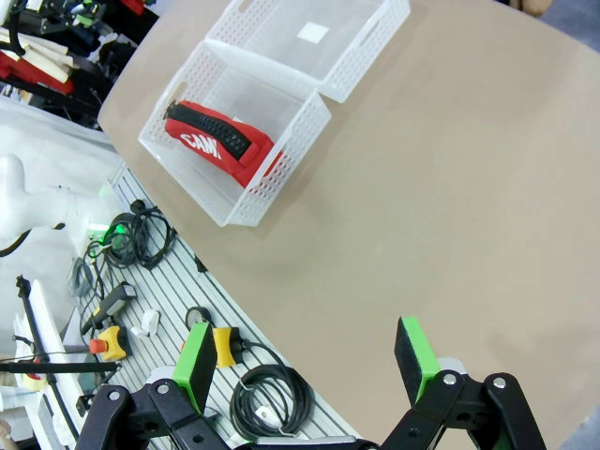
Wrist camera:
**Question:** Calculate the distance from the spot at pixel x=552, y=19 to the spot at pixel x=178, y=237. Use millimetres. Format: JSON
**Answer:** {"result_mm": 1763}

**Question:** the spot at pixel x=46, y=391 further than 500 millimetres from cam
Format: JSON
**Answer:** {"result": true}

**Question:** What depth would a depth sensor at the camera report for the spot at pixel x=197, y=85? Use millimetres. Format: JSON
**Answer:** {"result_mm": 565}

